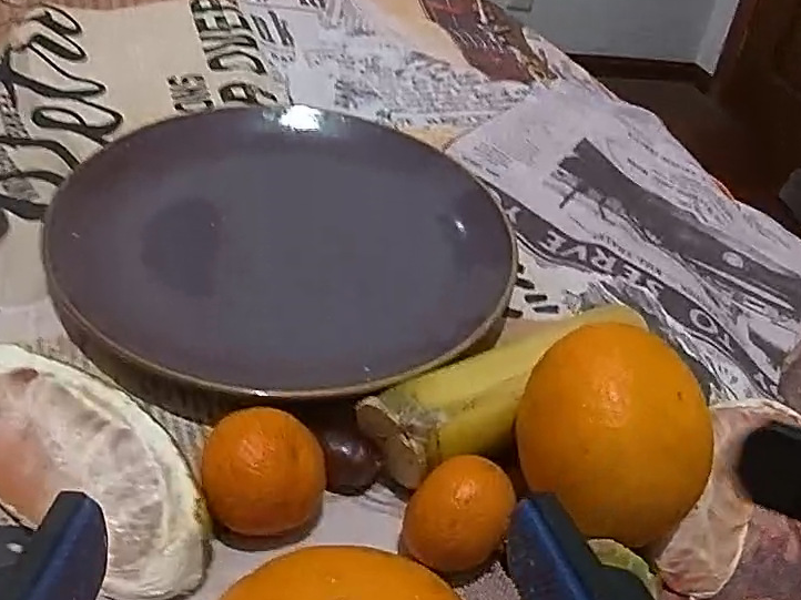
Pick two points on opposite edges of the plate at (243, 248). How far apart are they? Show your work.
Actual size: about 18.9 cm
Edges: (45, 258), (513, 246)
Size in pixels = sqrt((513 - 45)^2 + (258 - 246)^2) = 468 px
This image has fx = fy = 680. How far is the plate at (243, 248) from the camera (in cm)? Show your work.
Distance from the camera = focal length * actual size / size in pixels = 680 * 18.9 / 468 = 27.5 cm
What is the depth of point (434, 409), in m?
0.195
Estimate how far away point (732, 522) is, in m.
0.189
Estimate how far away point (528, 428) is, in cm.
17.2
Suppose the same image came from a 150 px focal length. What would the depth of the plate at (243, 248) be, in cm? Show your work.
Distance from the camera = focal length * actual size / size in pixels = 150 * 18.9 / 468 = 6.1 cm
